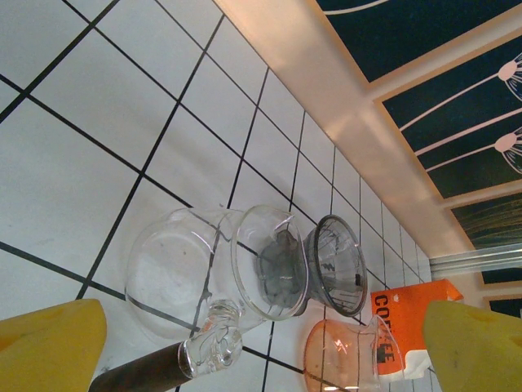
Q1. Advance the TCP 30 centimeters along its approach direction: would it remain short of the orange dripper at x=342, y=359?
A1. no

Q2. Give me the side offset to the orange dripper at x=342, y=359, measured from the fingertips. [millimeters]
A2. 107 millimeters to the right

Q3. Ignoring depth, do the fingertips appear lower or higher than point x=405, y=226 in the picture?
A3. lower

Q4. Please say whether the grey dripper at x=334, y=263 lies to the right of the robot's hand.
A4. yes

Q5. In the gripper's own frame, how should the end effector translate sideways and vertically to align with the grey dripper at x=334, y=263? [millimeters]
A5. 86 millimeters to the right and 165 millimeters down

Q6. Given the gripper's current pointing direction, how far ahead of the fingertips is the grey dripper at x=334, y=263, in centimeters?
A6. approximately 23.7 centimeters

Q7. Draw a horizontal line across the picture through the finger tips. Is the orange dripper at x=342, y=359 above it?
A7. no

